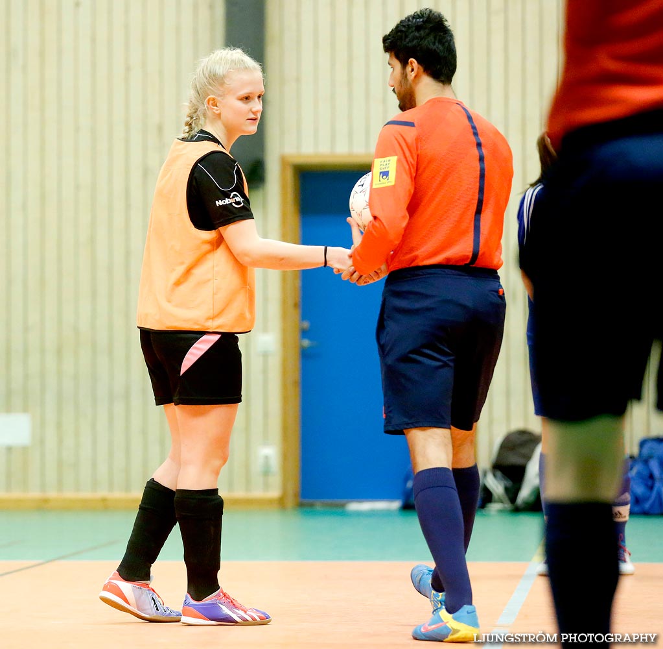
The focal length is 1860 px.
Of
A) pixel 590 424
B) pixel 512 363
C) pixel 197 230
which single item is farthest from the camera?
pixel 512 363

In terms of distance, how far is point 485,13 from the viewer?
45.6 feet

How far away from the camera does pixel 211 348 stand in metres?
5.37

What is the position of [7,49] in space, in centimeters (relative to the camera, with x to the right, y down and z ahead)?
(-249, -211, 1428)

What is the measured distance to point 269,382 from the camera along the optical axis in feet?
45.5

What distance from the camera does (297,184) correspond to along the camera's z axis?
1429 cm

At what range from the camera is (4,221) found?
14.3m

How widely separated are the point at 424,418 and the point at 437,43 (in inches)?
44.7

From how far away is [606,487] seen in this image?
7.48 feet

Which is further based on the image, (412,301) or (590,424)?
(412,301)

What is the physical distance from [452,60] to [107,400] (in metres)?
9.03

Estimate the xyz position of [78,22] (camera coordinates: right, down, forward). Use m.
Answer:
(-1.93, -2.29, 14.14)

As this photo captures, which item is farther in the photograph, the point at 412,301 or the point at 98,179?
the point at 98,179

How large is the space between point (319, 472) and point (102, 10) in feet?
12.7

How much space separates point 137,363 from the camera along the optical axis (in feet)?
46.0

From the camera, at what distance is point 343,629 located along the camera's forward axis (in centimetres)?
513

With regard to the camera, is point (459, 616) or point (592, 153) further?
point (459, 616)

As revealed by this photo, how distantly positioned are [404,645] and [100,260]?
9.69 m

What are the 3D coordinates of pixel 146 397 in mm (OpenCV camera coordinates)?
(-1391, 547, 13961)

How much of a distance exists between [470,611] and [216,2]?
9.97 meters

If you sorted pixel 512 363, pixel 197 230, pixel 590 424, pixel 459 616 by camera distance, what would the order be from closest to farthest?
pixel 590 424 < pixel 459 616 < pixel 197 230 < pixel 512 363

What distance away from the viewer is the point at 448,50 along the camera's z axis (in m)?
5.31

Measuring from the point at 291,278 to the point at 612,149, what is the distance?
11.8 metres
